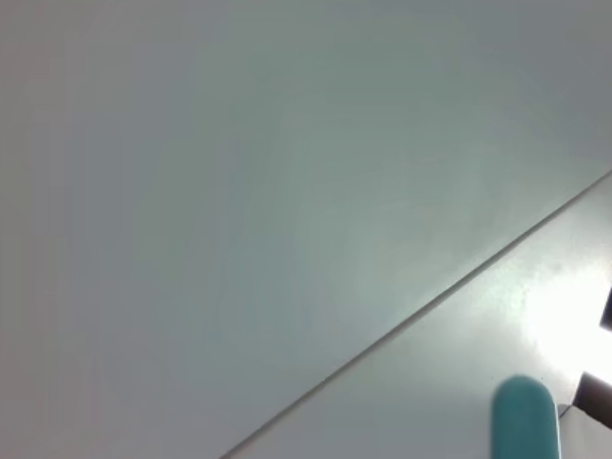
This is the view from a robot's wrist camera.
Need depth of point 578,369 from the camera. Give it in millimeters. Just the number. 1007
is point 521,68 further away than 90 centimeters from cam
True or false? false
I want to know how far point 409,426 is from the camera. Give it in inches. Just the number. 29.4
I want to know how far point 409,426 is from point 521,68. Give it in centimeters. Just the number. 30.7
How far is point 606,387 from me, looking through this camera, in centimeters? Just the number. 224.2
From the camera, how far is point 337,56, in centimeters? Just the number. 46.9
